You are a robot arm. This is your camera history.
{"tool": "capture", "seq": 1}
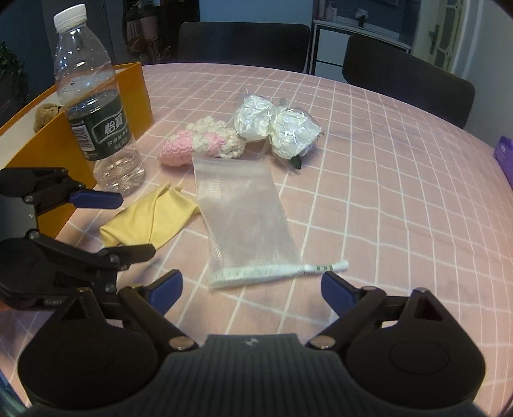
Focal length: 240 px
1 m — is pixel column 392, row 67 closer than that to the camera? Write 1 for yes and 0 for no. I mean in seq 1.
1

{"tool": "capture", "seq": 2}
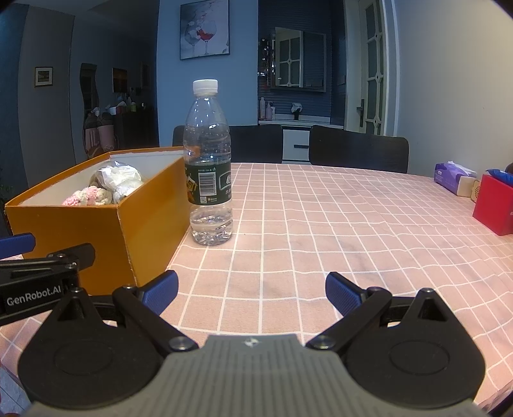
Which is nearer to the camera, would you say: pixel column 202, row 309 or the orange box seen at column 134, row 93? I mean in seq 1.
Pixel column 202, row 309.

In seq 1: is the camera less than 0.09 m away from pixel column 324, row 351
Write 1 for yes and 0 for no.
1

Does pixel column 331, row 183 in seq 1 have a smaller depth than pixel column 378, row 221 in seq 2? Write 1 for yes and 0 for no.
1

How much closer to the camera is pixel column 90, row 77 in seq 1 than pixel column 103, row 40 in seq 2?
1.887 m.

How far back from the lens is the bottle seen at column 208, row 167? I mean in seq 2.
0.293 m.

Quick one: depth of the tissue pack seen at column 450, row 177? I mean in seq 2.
0.604 m.

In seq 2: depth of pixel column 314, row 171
0.711 m.

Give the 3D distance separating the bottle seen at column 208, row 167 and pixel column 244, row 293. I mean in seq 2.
0.158 m.

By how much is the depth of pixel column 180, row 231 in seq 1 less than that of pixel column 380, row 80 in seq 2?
1.137 m.

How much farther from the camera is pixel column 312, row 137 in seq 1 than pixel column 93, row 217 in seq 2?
0.092 m.

